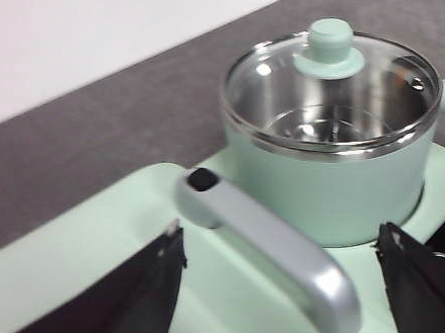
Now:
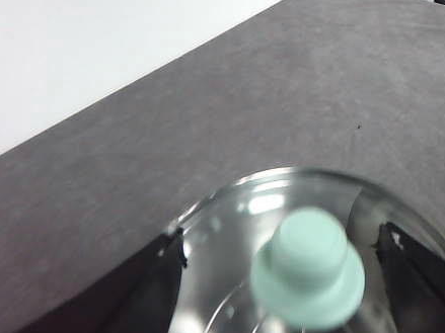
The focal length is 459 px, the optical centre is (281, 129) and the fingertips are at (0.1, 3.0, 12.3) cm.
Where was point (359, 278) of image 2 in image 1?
[361, 62]
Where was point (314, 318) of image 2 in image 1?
[332, 73]
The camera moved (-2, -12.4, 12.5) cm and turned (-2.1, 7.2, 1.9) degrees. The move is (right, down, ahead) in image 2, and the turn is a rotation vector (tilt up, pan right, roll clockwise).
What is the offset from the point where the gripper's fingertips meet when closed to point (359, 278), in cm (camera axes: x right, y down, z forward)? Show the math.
Same point in image 1: (361, 62)
Lens distortion: small
Corrected for the turn = (361, 62) rotated by (2.1, -7.2, -1.9) degrees = (300, 44)
Disparity in y = 44 − 278 = -234 px
Pixels from centre = 44 − 129 = -85 px
Depth = (focal length × move down − pixels from centre × move ahead) ÷ disparity = (459 × (-12.4) − (-85) × 12.5) ÷ (-234) = (-5691.6 − (-1062.5)) ÷ (-234) = -4629.1 ÷ (-234) = 19.8 cm
Right of the camera = (x − centre x) × depth ÷ focal length = (359 − 281) × 19.8 ÷ 459 = 3.4 cm
Down from the camera = (y − centre y) × depth ÷ focal length = (278 − 129) × 19.8 ÷ 459 = 6.4 cm
From the fingertips = (right, down, depth) − fingertips = (3.4, 6.4, 19.8) − (0.1, 3.0, 12.3) = (3.3, 3.4, 7.5) cm
Is that point where the fingertips would close? no
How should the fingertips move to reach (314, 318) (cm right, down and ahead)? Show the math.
Same point in image 1: (332, 73)
Lens distortion: small
Corrected for the turn = (332, 73) rotated by (2.1, -7.2, -1.9) degrees = (272, 55)
Disparity in y = 55 − 318 = -263 px
Pixels from centre = 55 − 129 = -74 px
Depth = (focal length × move down − pixels from centre × move ahead) ÷ disparity = (459 × (-12.4) − (-74) × 12.5) ÷ (-263) = (-5691.6 − (-925)) ÷ (-263) = -4766.6 ÷ (-263) = 18.1 cm
Right of the camera = (x − centre x) × depth ÷ focal length = (314 − 281) × 18.1 ÷ 459 = 1.3 cm
Down from the camera = (y − centre y) × depth ÷ focal length = (318 − 129) × 18.1 ÷ 459 = 7.5 cm
From the fingertips = (right, down, depth) − fingertips = (1.3, 7.5, 18.1) − (0.1, 3.0, 12.3) = (1.2, 4.5, 5.8) cm
Is that point where the fingertips would close? no
